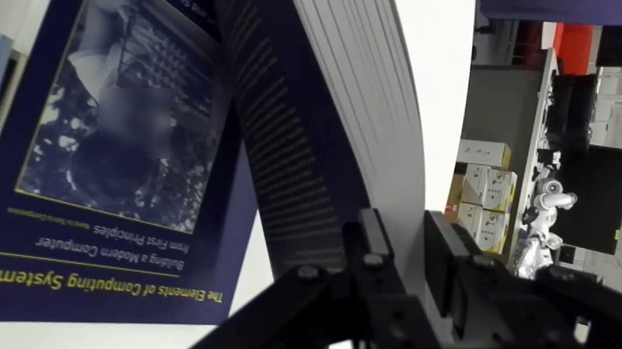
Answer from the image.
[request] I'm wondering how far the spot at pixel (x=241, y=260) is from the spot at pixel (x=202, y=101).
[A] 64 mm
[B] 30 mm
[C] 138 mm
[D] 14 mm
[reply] C
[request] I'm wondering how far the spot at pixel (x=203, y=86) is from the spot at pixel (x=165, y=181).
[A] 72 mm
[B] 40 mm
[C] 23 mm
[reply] A
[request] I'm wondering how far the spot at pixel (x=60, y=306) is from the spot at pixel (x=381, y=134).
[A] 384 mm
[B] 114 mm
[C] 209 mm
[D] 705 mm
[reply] C
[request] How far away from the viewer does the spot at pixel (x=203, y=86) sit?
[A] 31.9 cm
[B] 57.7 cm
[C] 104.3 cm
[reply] A
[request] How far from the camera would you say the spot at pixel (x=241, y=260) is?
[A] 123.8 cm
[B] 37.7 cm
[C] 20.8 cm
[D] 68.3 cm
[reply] B
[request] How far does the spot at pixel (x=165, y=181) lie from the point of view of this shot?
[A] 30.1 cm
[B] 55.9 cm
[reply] A
